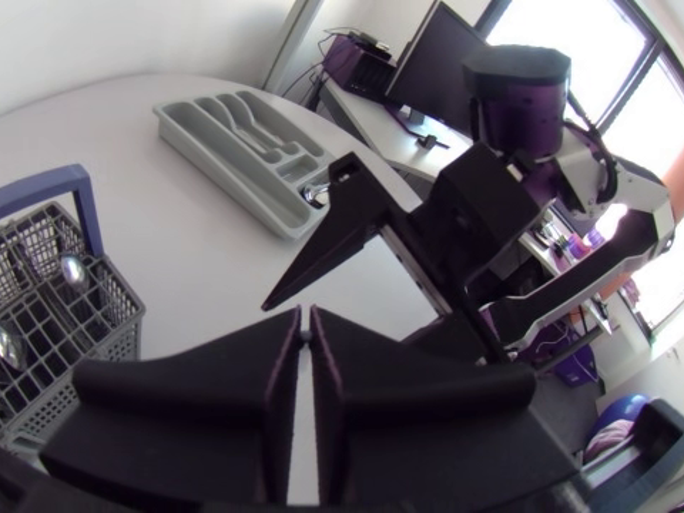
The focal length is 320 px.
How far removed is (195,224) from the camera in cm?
43.3

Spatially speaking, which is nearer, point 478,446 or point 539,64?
point 478,446

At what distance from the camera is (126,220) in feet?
1.207

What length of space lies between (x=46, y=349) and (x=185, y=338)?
7.25 inches

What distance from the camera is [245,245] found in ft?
1.506

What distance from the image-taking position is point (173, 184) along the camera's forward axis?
453mm

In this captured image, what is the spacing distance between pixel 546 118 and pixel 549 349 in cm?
199.8

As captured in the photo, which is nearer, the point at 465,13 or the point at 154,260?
the point at 154,260

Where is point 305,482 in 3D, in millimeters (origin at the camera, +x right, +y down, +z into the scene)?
(-31, 250, 291)

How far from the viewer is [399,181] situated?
888 millimetres

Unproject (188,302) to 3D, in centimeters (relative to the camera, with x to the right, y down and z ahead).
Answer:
(-18.2, 5.8, 35.5)

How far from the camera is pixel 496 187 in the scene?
0.402ft

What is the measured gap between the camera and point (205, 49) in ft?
2.583

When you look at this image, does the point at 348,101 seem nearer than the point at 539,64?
No

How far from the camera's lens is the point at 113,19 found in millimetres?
421

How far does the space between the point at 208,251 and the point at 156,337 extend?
0.149 m

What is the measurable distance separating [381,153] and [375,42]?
59.9cm
